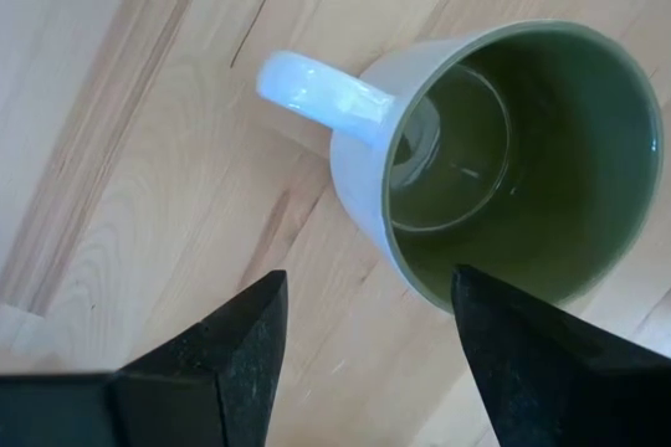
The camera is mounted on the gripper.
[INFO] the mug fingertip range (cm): 13.5
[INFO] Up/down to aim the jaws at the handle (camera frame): up
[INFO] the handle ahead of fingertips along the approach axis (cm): 2.6
